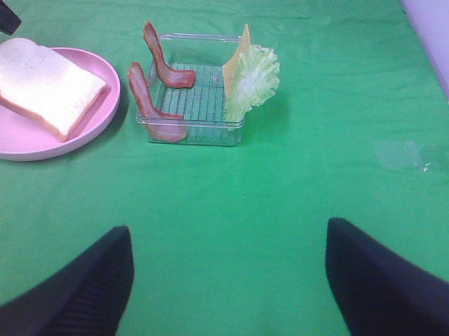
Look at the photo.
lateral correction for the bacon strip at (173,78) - Left by 67mm.
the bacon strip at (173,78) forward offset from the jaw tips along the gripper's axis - 440mm.
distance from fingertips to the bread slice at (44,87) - 447mm.
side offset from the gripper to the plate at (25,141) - Left by 242mm.
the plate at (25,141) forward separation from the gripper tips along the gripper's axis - 325mm.
